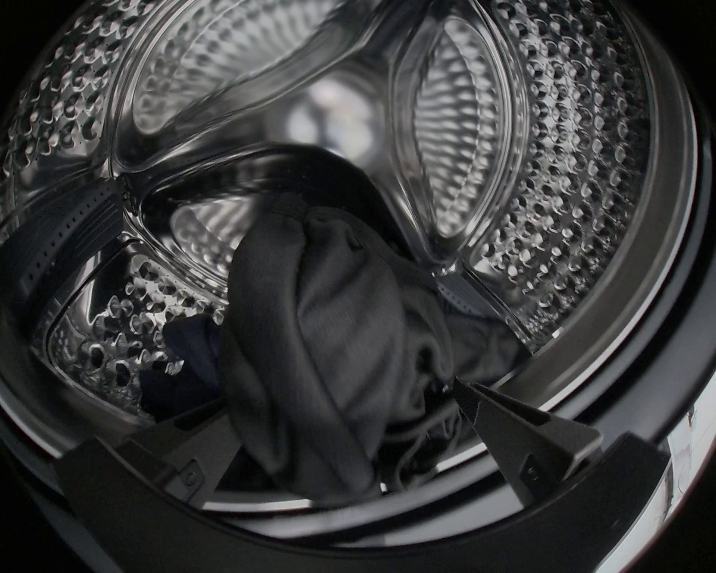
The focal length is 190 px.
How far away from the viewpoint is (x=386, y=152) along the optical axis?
0.152 meters

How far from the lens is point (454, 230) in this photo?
0.255m

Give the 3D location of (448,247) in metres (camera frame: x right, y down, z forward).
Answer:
(0.133, -0.057, 0.266)

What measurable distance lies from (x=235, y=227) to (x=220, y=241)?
3.3 cm

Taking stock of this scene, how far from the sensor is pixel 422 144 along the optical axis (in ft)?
0.518

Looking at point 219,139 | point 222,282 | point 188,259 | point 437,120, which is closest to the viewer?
point 219,139

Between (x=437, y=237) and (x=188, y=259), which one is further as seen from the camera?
(x=437, y=237)

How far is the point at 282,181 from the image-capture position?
0.161m

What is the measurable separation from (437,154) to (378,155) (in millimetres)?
69

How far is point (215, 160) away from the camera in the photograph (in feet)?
0.429

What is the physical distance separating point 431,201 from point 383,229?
0.068 meters

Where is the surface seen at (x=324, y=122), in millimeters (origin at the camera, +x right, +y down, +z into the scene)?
(-27, -133, 128)

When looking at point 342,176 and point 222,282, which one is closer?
point 342,176

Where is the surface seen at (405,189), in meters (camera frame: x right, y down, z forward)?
(0.049, -0.100, 0.185)

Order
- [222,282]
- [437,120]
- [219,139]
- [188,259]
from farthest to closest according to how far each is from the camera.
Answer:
[222,282], [188,259], [437,120], [219,139]

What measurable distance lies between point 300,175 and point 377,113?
0.285 feet

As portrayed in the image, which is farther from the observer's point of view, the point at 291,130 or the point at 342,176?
the point at 342,176

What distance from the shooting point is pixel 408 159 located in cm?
16.4

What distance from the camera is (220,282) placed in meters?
0.225

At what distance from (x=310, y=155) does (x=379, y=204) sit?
0.277 feet

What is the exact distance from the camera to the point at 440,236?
0.837 ft

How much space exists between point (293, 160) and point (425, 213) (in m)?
0.158

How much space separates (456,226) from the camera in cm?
25.2
